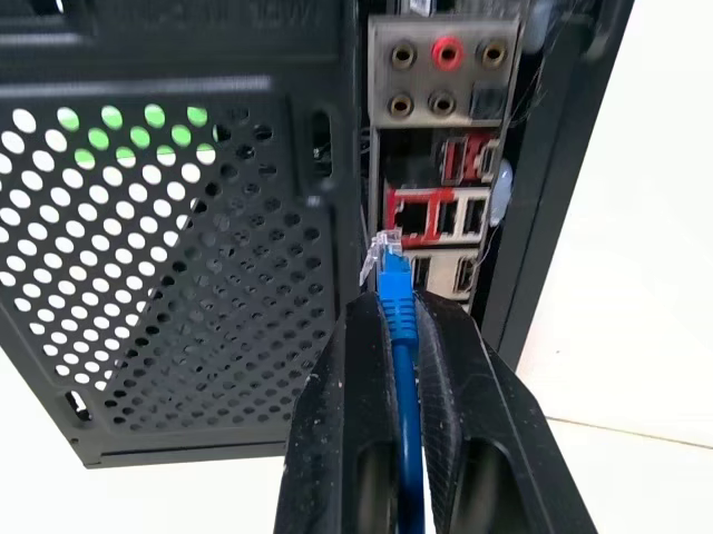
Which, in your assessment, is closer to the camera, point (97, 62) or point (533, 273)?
point (97, 62)

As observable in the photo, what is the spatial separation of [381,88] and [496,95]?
2.8 centimetres

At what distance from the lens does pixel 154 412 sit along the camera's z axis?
162mm

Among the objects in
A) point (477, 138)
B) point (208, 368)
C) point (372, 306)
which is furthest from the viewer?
point (208, 368)

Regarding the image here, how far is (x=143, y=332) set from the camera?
0.14 meters

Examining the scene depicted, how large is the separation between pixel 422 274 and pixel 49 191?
0.10 m

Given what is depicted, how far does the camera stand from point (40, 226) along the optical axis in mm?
117

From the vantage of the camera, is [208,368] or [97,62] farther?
[208,368]

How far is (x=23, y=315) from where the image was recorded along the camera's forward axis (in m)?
0.13

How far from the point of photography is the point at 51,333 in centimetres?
13.8

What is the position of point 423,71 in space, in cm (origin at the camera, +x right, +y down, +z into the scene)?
(1.7, -4.6, 10.3)

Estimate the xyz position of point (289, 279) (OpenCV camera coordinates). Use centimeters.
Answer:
(-1.8, 0.4, 13.0)

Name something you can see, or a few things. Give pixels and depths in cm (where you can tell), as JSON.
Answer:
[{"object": "blue ethernet cable", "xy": [400, 335]}, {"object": "port", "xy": [414, 215], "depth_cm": 12.4}]

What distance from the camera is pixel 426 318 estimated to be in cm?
8.0

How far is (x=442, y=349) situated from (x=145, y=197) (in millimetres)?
87

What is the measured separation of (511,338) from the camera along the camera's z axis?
0.590 ft

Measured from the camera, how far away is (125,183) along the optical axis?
0.11m

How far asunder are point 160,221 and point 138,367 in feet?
0.19
